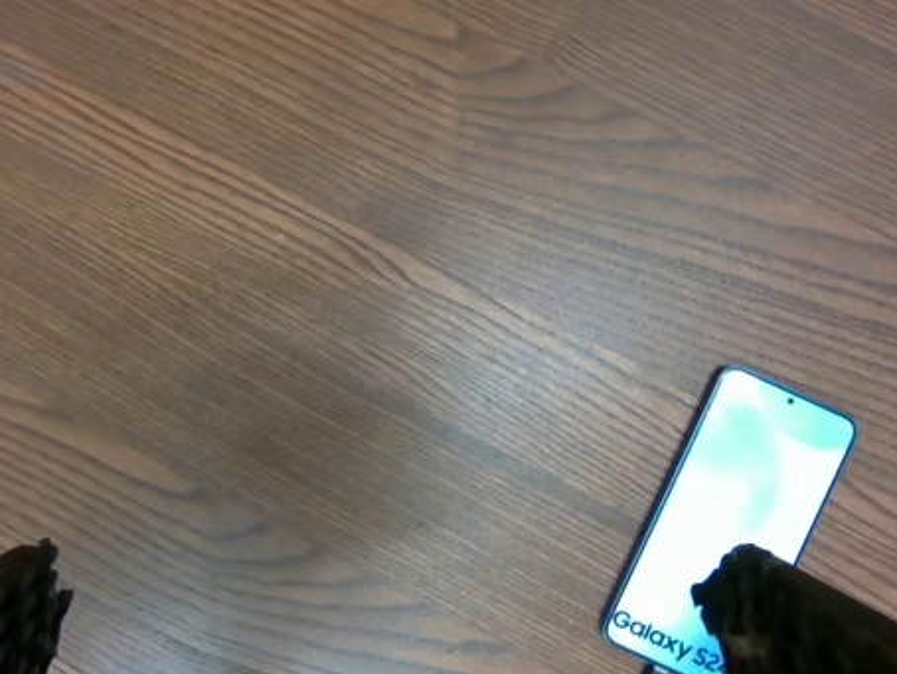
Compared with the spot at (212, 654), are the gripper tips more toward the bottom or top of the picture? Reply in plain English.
The gripper tips are closer to the top edge than the spot at (212, 654).

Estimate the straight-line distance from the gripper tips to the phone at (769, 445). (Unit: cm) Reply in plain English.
I'd put it at 31.4 centimetres.

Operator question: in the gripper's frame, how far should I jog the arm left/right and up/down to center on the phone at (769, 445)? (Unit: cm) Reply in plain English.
You'd move 20.9 centimetres right and 11.3 centimetres down.

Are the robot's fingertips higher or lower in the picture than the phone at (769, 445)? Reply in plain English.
In the picture, the robot's fingertips appear lower than the phone at (769, 445).

